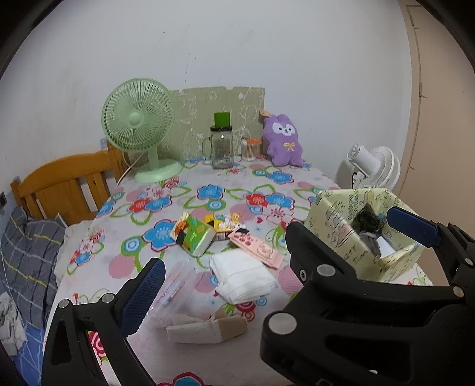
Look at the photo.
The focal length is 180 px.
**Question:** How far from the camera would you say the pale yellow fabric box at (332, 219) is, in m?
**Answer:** 0.222 m or so.

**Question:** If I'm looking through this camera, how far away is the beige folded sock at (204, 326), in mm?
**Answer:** It's roughly 166 mm from the lens.

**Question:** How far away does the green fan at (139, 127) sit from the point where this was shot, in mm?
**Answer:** 387 mm or so.

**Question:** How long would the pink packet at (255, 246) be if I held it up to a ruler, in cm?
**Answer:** Roughly 9.2 cm at its longest.

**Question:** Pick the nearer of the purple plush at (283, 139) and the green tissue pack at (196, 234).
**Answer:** Should be the green tissue pack.

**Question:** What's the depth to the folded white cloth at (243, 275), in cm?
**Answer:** The camera is 22.5 cm from the folded white cloth at (243, 275).

